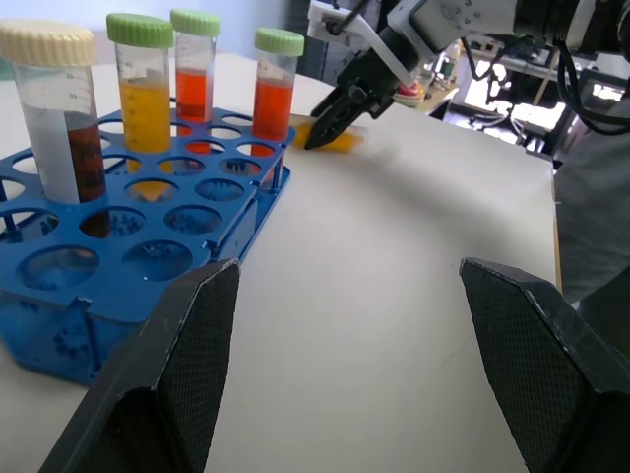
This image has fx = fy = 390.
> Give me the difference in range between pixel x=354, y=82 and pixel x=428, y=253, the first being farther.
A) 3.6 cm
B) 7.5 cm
B) 7.5 cm
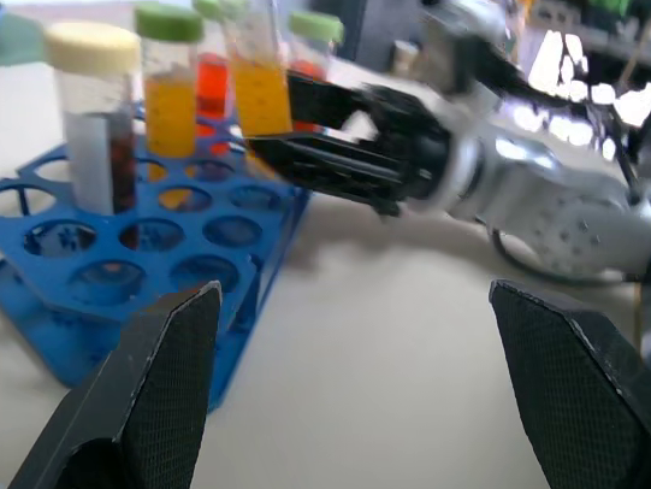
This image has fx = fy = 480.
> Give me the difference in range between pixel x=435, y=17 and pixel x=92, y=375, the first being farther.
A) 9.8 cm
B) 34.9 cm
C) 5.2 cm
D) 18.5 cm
D) 18.5 cm
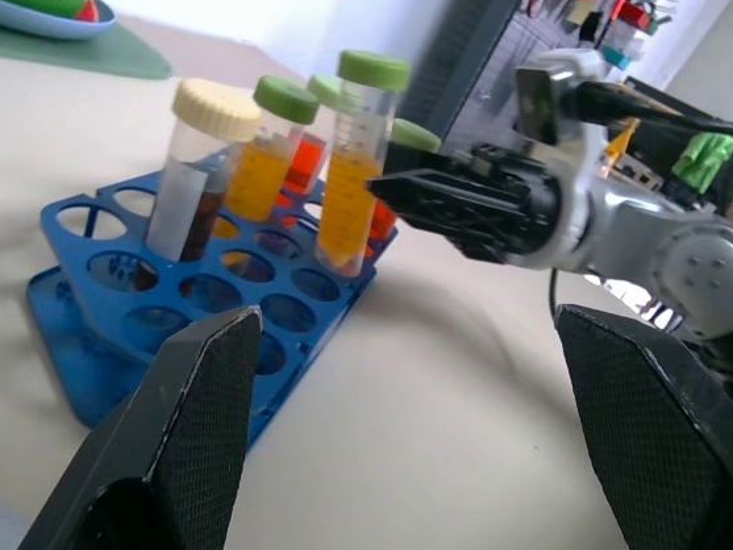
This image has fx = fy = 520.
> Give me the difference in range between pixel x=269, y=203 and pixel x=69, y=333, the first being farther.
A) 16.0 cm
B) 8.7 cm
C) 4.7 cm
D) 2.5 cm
B) 8.7 cm
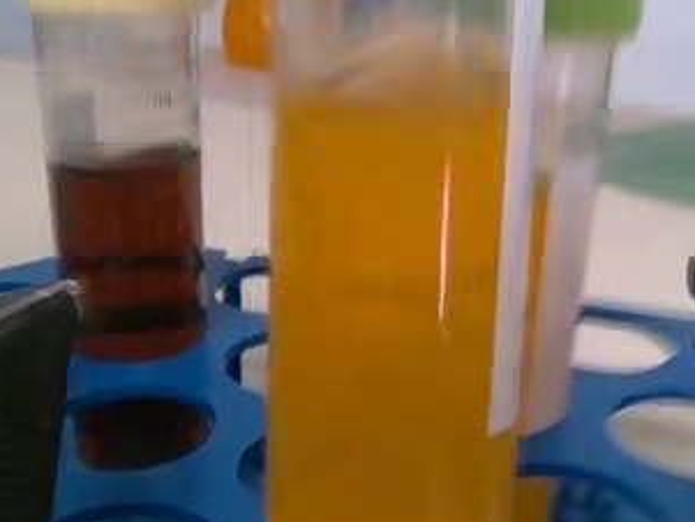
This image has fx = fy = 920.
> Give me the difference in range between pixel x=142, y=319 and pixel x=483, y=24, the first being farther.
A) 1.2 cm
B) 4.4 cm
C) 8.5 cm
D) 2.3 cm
C) 8.5 cm
